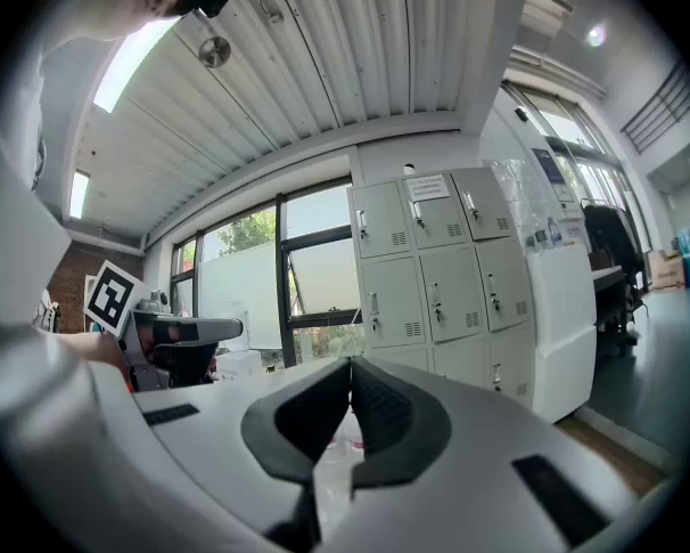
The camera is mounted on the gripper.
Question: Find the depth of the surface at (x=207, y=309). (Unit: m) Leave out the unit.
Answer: 2.14

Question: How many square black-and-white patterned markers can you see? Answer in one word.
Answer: One

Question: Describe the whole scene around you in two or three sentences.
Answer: I'm in a bright indoor space with a ribbed white ceiling, strip lights and large dark-framed windows with greenery outside. A bank of grey lockers stands near the middle, with a square patterned marker and some equipment on the left and a desk area with a dark chair on the right. My gripper's dark fingers are close together in the foreground.

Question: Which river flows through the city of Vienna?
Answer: The Danube

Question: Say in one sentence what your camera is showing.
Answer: A wide-angle view past a pair of dark gripper fingers shows a room with grey metal lockers, large windows and a ribbed white ceiling.

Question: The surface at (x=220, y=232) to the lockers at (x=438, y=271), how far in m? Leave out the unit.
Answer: 2.85

